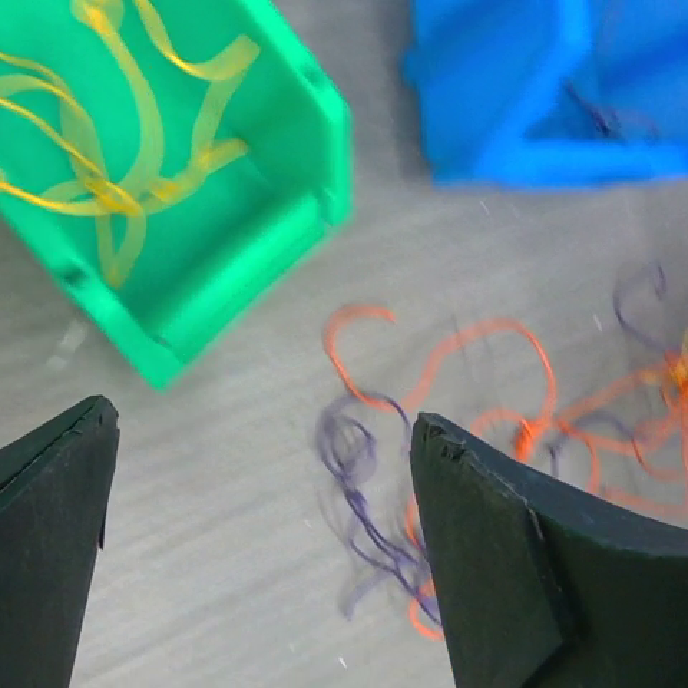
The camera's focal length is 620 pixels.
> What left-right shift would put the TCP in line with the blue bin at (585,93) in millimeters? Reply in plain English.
The TCP must translate sideways to align with the blue bin at (585,93), by 189 millimeters right.
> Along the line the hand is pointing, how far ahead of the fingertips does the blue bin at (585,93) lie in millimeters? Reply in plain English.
In the pointing direction, the distance still to close between the jaws and the blue bin at (585,93) is 268 millimeters.
